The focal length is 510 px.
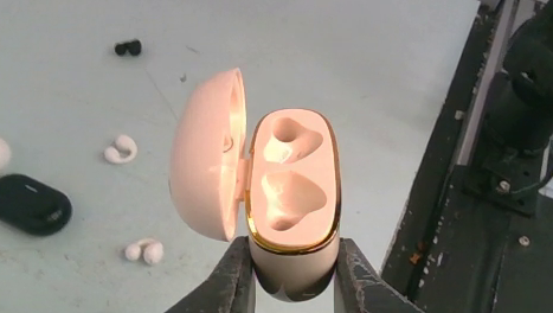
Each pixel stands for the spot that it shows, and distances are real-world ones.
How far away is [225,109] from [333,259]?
0.044m

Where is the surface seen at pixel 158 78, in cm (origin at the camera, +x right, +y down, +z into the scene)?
(-11.7, -7.7, 52.2)

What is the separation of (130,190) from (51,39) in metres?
0.212

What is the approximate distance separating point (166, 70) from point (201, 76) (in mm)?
36

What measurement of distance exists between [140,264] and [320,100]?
0.822ft

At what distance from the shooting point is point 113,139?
1.523ft

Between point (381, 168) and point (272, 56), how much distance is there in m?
0.182

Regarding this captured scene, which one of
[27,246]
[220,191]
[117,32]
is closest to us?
[220,191]

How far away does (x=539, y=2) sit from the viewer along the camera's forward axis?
0.717m

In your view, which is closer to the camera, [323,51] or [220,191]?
[220,191]

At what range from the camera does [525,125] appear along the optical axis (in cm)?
46.9

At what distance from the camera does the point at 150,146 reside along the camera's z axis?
464 mm

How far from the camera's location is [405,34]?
0.629 meters

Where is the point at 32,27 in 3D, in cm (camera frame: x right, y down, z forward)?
(-25.1, -13.2, 54.7)

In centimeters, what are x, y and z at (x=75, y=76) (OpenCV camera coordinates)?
(-19.4, -7.7, 50.9)

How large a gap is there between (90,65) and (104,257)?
22.0 centimetres

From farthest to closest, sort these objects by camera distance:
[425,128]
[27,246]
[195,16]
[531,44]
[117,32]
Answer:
[195,16] > [117,32] > [425,128] > [531,44] > [27,246]

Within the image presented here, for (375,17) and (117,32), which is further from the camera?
(375,17)

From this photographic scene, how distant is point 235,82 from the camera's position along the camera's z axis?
0.431 feet

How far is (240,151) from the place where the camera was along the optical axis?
0.133 metres

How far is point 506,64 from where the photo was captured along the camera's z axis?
0.439 metres

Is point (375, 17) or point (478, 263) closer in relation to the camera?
point (478, 263)

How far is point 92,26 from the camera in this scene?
0.562 meters
